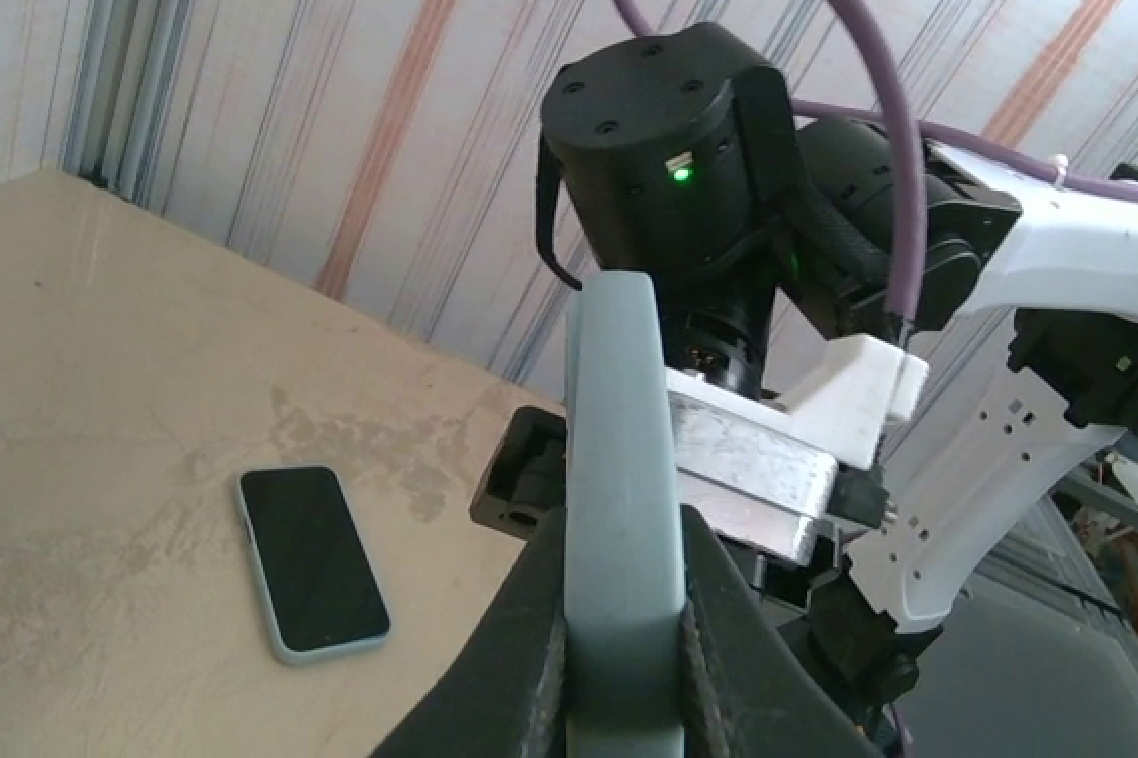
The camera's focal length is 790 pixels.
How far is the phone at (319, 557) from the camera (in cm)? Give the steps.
Actual size ≈ 7.1 cm
Edge pixels: (255, 573), (362, 547)
Apparent size = √((362 - 255)² + (573 - 547)²) = 110 px
Distance = focal length · actual size / apparent size = 790 · 7.1 / 110 = 51.0 cm
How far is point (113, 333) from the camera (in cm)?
61.3
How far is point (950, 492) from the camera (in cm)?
49.8
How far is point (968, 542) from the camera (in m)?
0.49
